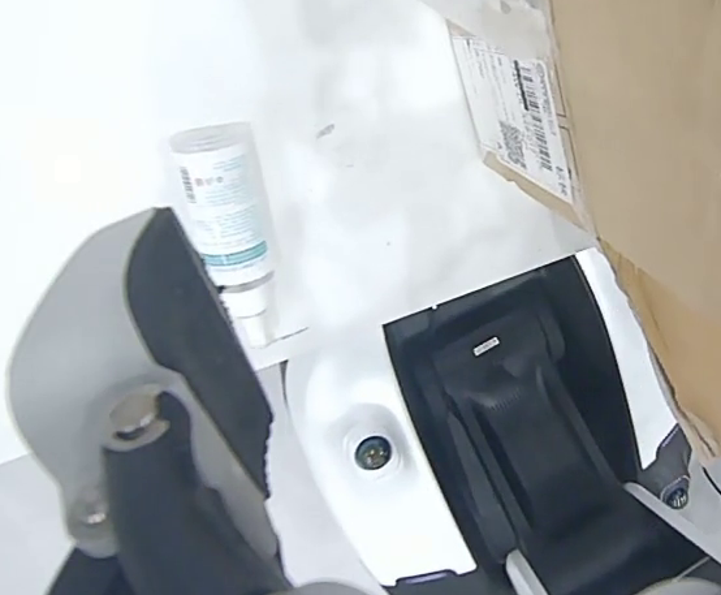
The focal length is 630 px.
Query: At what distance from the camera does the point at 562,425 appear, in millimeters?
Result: 923
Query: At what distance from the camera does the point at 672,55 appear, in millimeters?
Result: 162
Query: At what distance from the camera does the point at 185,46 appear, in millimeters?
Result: 371
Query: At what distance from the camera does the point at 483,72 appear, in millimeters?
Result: 347
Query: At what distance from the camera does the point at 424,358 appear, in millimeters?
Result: 906
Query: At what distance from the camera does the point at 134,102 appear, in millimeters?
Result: 380
